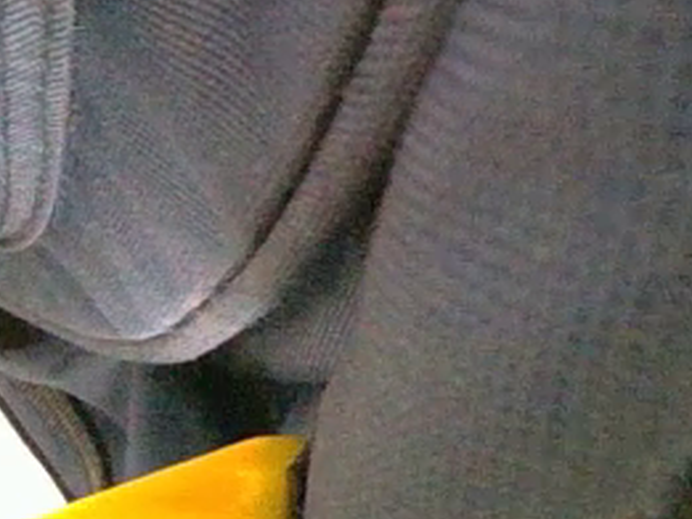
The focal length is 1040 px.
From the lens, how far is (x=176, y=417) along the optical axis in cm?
15.3

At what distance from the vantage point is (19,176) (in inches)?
4.69

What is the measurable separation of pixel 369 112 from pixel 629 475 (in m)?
0.029

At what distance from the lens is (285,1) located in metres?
0.074

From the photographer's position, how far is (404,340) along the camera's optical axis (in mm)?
64

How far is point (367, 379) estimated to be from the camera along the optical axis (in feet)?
0.223

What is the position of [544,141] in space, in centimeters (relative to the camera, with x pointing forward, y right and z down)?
(5.2, 1.0, -0.6)

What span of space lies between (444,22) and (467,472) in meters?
0.027

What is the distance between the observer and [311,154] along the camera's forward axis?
0.265ft

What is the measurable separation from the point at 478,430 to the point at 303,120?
28 mm

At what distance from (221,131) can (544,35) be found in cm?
4.7

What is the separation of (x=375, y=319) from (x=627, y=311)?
18mm

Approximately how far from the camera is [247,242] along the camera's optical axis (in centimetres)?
9.7

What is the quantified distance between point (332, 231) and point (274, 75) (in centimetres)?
1.5

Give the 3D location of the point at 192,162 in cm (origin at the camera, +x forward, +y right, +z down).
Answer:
(10.0, -1.4, -0.9)

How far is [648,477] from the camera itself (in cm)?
6.0

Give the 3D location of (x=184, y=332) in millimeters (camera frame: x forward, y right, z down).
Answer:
(120, -18, 8)

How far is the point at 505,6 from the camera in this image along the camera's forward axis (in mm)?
51
